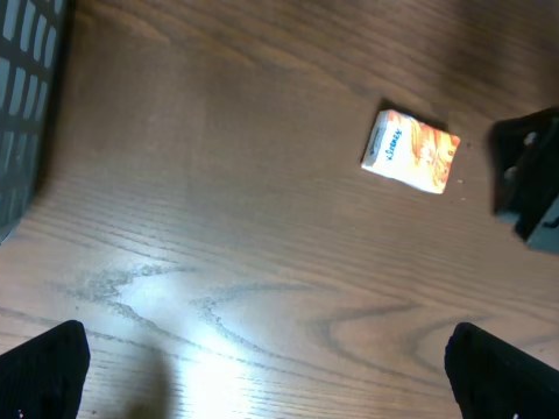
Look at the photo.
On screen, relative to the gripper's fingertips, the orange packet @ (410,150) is higher.
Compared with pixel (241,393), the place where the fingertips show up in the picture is higher.
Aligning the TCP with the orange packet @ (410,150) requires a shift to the right.
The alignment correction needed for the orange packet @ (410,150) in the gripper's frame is 4.8 inches right and 0.9 inches down.
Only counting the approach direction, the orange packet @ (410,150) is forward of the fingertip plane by 9.2 inches.
